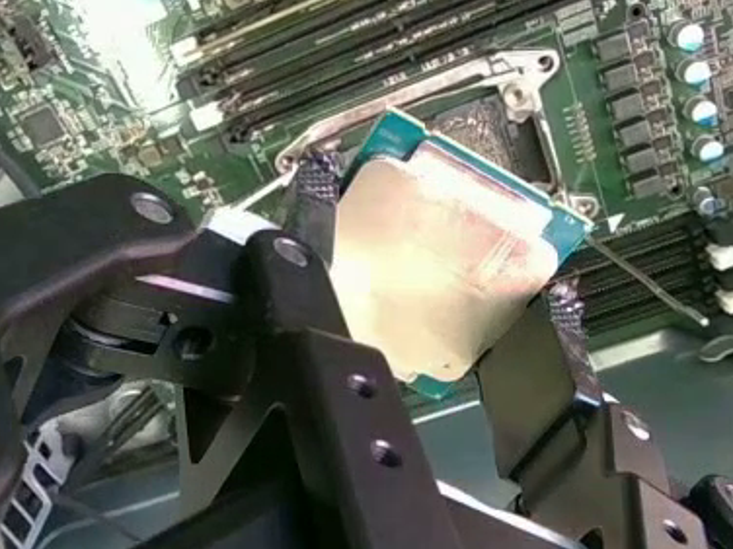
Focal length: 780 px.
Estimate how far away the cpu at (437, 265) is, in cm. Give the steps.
Real size ≈ 4.2 cm
Edge pixels: (337, 205), (520, 314)
Apparent size = √((520 - 337)² + (314 - 205)²) = 213 px
Distance from the camera = focal length · real size / apparent size = 780 · 4.2 / 213 = 15.4 cm
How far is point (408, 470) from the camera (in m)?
0.08
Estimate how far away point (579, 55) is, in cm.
25.4
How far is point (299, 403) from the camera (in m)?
0.08
